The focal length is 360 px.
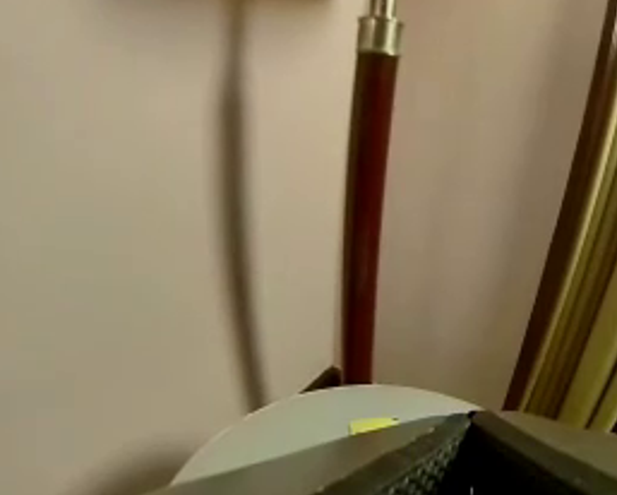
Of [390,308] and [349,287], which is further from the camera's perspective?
[390,308]

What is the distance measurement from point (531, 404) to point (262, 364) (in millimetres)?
755

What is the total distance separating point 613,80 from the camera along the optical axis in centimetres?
49.2

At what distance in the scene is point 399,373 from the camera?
1.076 m

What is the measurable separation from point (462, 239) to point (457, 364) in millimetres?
369

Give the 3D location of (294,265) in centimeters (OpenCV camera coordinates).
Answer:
(-3.7, 4.6, 97.9)

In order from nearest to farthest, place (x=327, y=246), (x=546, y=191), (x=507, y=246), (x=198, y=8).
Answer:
(x=198, y=8)
(x=546, y=191)
(x=507, y=246)
(x=327, y=246)

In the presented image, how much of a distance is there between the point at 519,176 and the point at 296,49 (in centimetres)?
55.5

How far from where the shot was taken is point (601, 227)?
0.618 meters

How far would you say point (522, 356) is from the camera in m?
0.767

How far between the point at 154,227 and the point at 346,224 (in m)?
0.325

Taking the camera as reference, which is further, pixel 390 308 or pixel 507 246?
pixel 390 308

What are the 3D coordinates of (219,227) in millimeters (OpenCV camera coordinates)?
(-174, -39, 762)

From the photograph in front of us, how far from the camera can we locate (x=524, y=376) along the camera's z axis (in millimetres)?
781

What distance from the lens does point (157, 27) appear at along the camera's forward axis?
526mm

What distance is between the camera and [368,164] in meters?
0.546

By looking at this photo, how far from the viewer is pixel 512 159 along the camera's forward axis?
67.6 cm

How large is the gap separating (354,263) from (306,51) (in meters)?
0.479

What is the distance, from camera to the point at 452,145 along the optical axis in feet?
2.504

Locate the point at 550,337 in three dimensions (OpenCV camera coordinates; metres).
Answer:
(0.577, 0.240, 0.747)

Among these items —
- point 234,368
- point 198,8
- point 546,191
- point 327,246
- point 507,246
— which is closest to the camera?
point 198,8

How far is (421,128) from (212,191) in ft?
1.559

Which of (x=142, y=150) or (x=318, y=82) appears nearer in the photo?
(x=142, y=150)
